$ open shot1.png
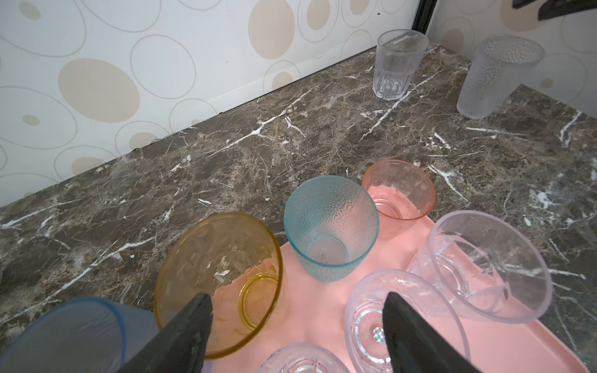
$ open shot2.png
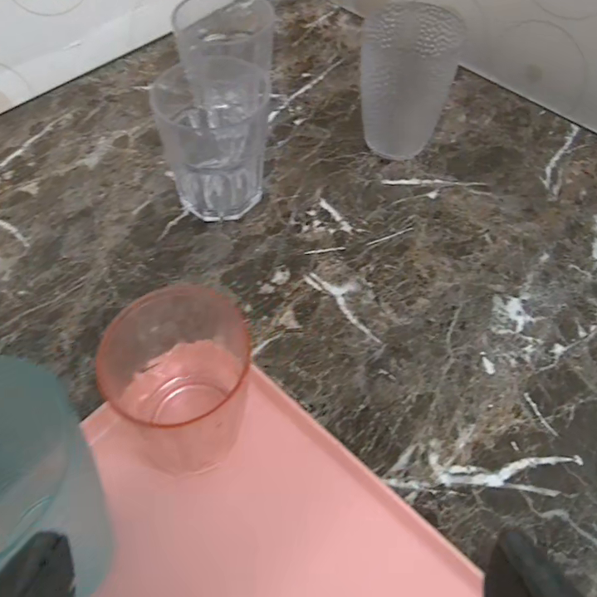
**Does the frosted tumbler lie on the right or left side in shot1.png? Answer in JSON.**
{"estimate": "right"}

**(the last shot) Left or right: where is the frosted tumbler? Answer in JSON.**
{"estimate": "right"}

